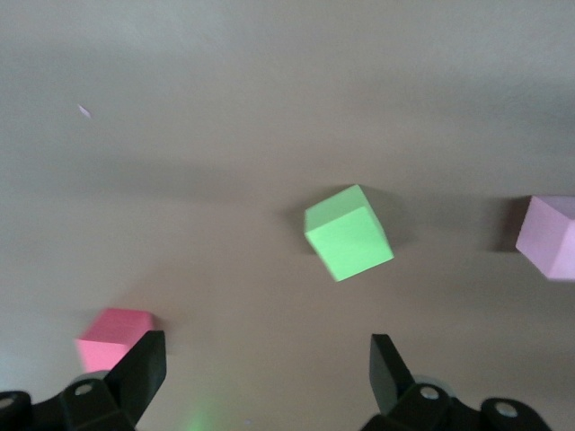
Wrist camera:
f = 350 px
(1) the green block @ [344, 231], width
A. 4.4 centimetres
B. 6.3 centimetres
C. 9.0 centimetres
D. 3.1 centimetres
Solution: B. 6.3 centimetres
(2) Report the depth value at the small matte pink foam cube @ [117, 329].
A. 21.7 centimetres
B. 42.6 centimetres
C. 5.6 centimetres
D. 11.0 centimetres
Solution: B. 42.6 centimetres
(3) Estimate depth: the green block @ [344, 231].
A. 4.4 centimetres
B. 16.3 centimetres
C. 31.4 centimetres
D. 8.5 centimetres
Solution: C. 31.4 centimetres
